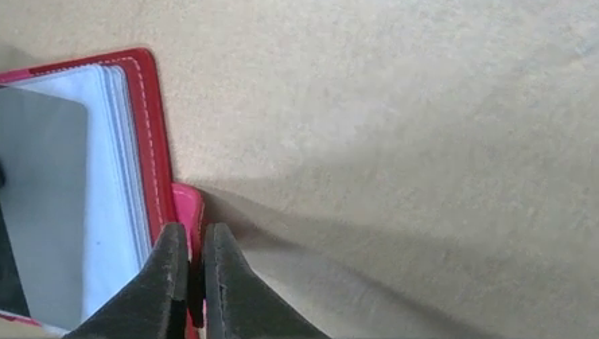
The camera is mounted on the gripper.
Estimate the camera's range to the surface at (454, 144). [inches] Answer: ~5.2 in
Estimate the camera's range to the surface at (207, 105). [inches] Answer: ~6.4 in
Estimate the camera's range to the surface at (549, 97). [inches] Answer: ~4.7 in
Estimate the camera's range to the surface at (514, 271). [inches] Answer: ~5.2 in
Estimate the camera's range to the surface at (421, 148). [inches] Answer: ~5.3 in
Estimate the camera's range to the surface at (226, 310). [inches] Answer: ~3.5 in
